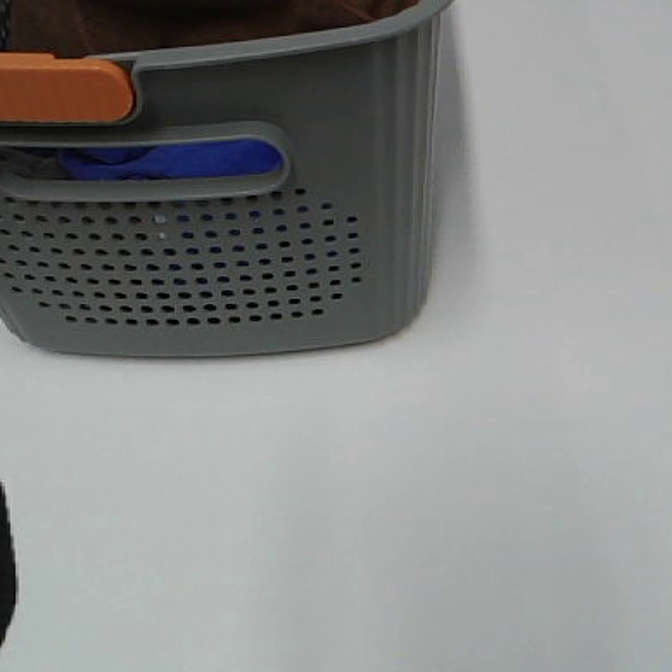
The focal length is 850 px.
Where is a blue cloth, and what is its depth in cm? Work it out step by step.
Location: (244, 158)
Opposite edges: (63, 167), (280, 156)
Span in pixels = sqrt((280 - 63)**2 + (167 - 156)**2) = 217 px
Actual span ~ 9.0 cm
Distance = focal length * actual span / span in pixels = 850 * 9.0 / 217 = 35.3 cm
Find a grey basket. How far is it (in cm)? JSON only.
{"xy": [310, 254], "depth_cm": 38.6}
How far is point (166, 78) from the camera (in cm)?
30.2
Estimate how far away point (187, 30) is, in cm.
48.1
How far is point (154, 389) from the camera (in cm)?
44.2
